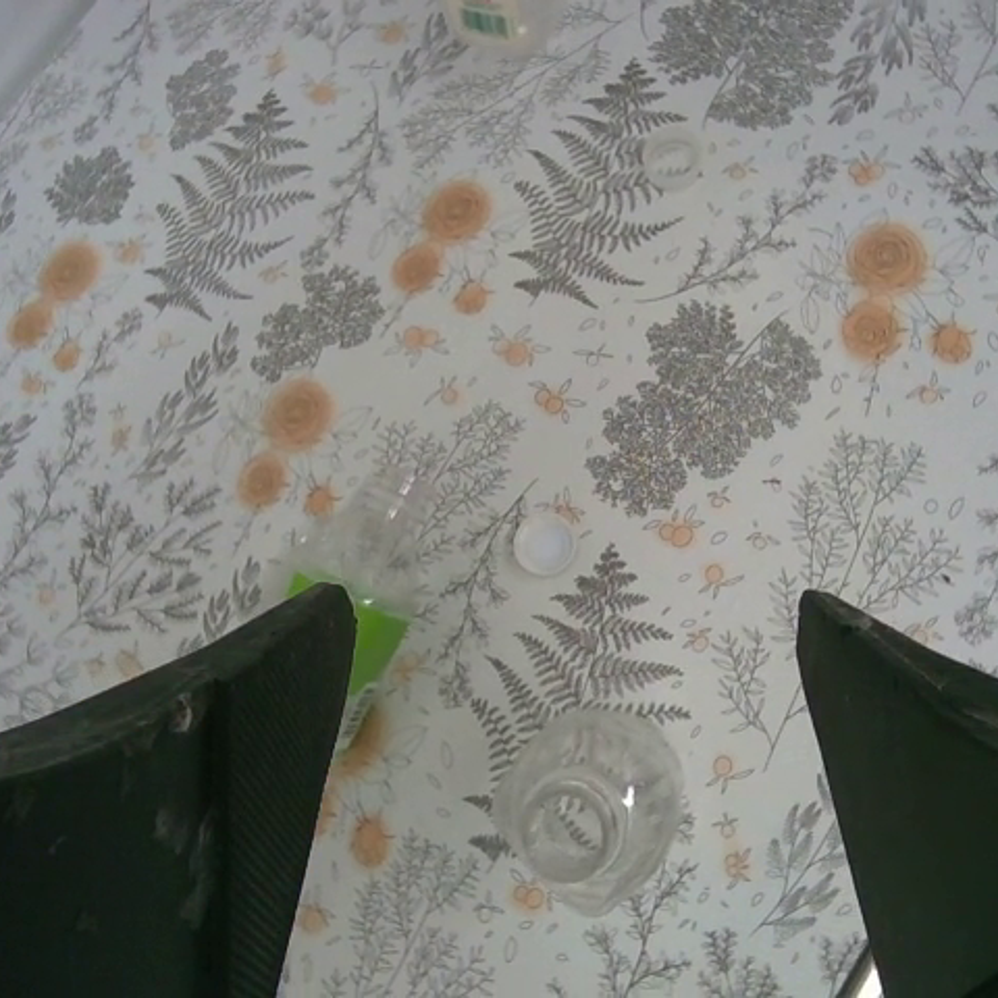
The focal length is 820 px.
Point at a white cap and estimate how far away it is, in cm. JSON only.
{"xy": [545, 541], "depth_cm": 41.1}
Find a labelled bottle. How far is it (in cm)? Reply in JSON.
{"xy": [360, 549], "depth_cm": 42.9}
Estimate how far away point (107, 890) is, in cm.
7.5
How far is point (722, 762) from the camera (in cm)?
37.5
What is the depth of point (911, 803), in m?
0.10
